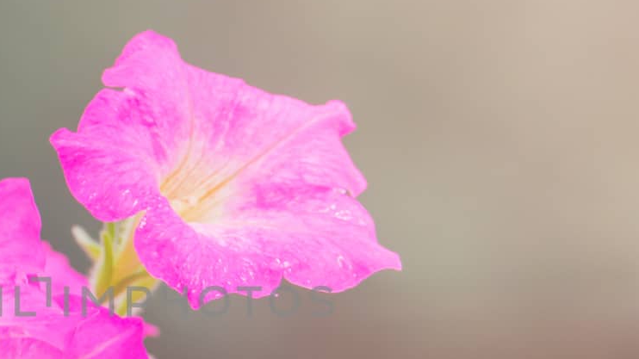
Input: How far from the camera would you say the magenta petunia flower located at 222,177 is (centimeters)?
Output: 33.2 cm.
